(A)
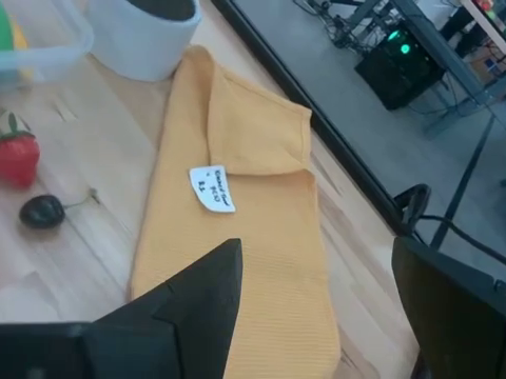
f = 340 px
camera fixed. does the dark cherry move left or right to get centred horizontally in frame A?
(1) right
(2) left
1
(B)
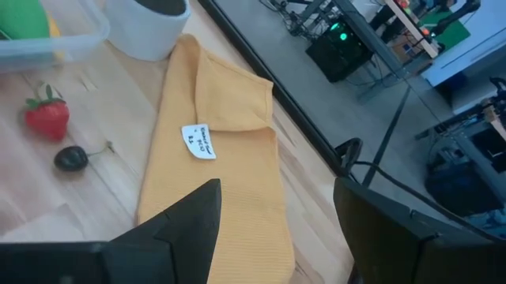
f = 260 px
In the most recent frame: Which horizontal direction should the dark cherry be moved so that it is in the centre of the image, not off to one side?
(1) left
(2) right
2
